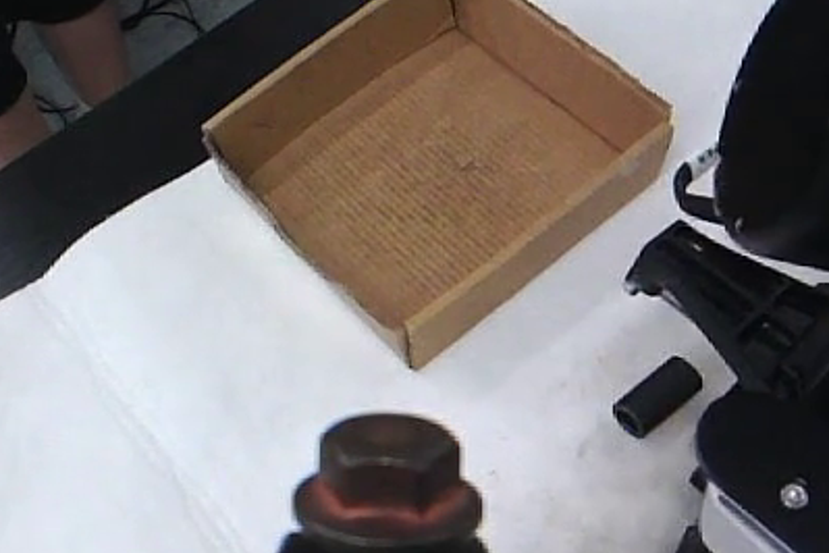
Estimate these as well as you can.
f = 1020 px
1. Tell me if the shallow brown cardboard box would slide into a 370 millimetres opening without touching the sides.
yes
2. Please report the distance between the lens and the white-covered bench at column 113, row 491. Use mm. Leave out the unit.
440
3. The shallow brown cardboard box is how far from the camera in mm? Leave out the unit.
500
